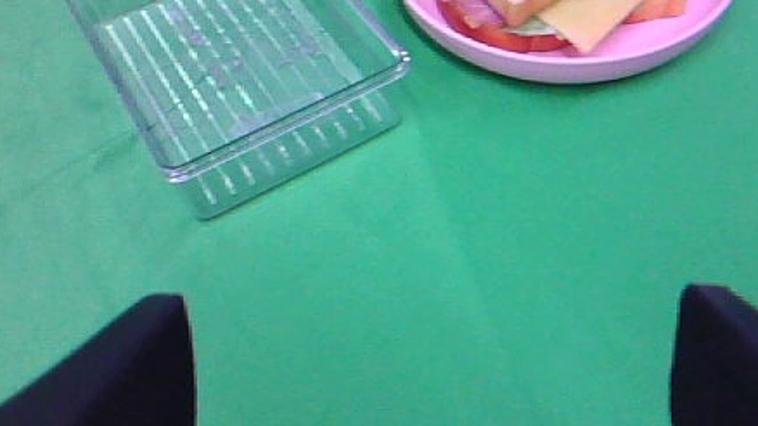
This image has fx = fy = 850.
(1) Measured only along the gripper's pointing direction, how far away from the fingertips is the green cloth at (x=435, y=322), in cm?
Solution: 23.2 cm
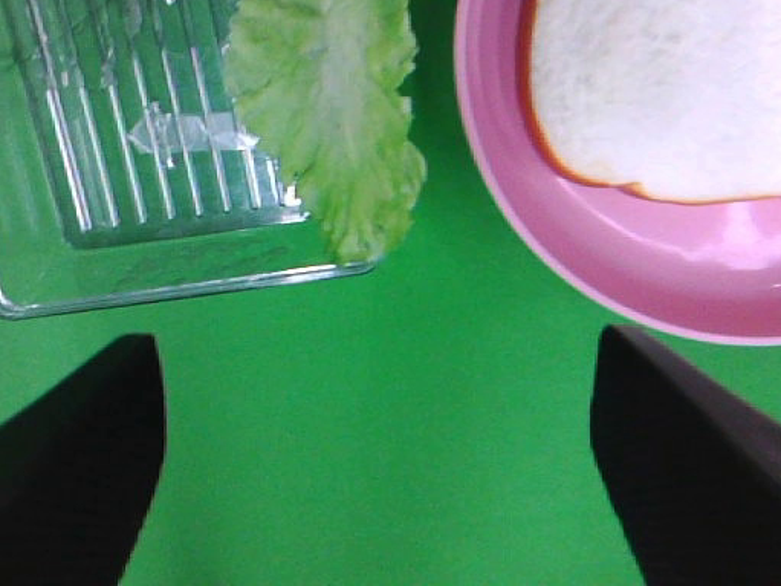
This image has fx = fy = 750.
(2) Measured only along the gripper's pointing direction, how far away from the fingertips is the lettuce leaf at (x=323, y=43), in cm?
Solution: 14.6 cm
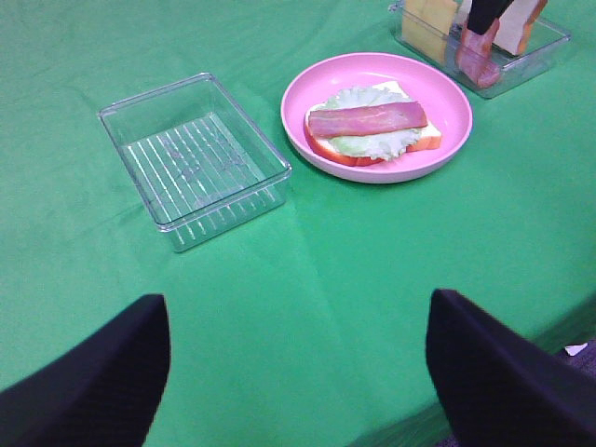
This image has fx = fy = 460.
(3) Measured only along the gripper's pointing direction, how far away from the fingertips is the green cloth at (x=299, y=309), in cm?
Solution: 23.3 cm
